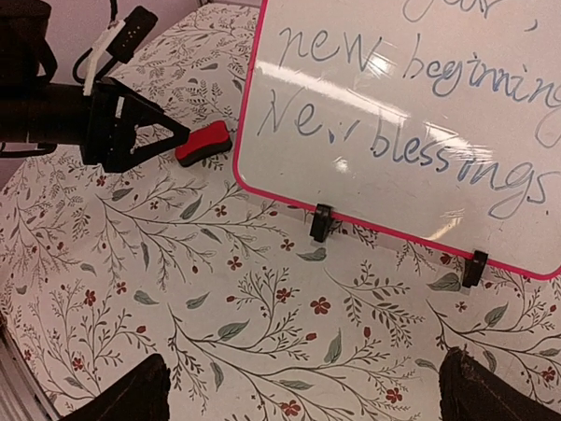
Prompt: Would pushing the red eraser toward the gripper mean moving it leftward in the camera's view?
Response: no

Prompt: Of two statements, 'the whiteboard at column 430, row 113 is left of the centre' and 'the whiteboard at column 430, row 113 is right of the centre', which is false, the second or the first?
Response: the first

